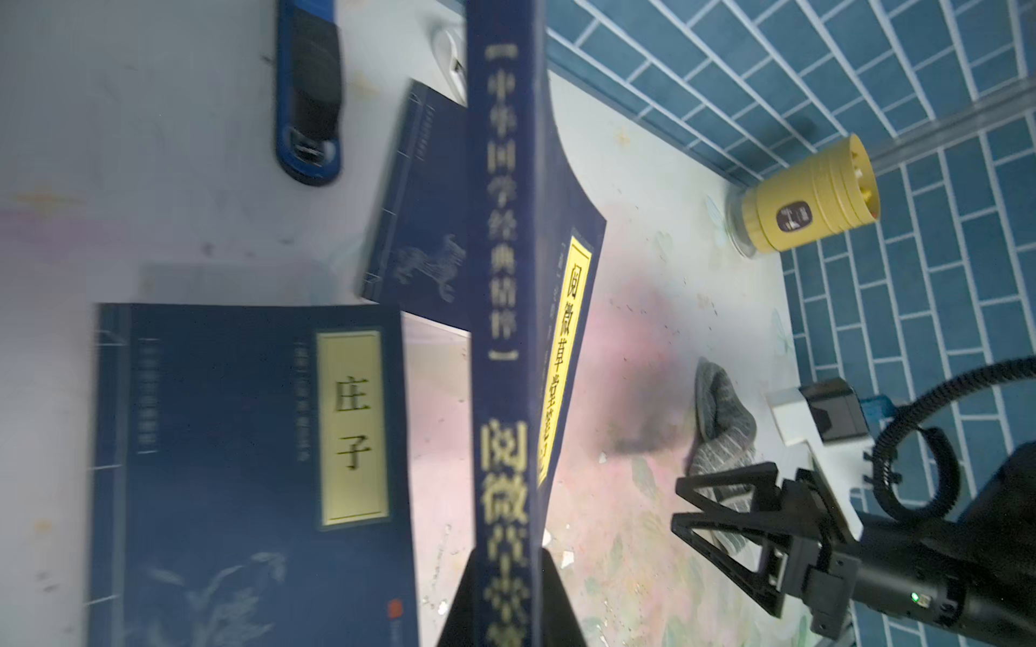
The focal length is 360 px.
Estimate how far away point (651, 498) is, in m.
0.391
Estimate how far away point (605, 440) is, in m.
0.367
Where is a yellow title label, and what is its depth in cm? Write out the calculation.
Location: (354, 470)
Edge pixels: (320, 429), (384, 426)
Span in pixels = sqrt((384 - 320)^2 + (429 - 426)^2) = 64 px
True span ≈ 3.1 cm
Depth = focal length * true span / span in pixels = 360 * 3.1 / 64 = 17.4 cm
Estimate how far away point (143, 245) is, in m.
0.198
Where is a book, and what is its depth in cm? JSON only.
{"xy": [250, 535], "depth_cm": 16.4}
